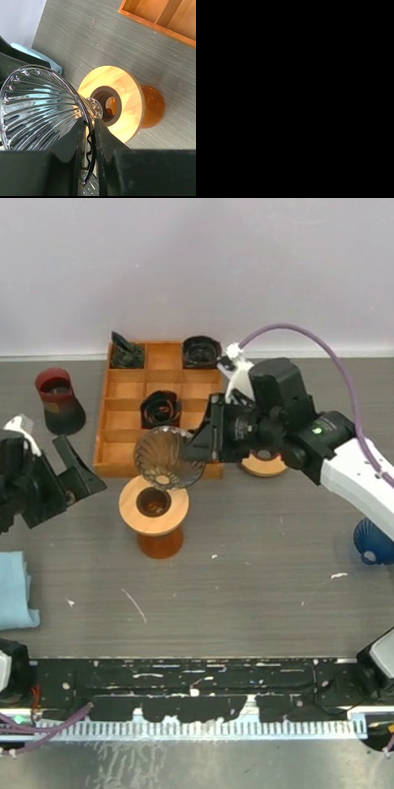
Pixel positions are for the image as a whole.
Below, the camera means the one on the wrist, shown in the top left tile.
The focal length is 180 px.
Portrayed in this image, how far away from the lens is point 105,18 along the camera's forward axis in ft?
1.432

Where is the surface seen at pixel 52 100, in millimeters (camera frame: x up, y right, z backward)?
(-2, -43, -166)

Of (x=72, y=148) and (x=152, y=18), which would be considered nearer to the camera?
(x=72, y=148)

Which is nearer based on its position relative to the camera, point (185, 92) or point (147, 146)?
point (185, 92)

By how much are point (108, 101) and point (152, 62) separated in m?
0.150

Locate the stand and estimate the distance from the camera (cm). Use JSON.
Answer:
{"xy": [131, 96], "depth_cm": 23.6}

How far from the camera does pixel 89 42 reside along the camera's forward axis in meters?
0.469

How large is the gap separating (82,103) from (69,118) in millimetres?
34

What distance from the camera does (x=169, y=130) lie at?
0.342 metres

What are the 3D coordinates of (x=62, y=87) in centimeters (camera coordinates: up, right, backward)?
(0.9, -3.1, -15.4)

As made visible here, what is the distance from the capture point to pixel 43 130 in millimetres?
168

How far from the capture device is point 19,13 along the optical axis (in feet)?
2.024

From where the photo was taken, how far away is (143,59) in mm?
376

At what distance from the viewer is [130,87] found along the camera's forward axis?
0.237 metres

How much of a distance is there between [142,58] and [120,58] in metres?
0.055

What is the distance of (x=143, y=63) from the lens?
0.375 meters

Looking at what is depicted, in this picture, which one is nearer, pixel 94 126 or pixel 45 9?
pixel 94 126

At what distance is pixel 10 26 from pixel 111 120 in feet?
1.876
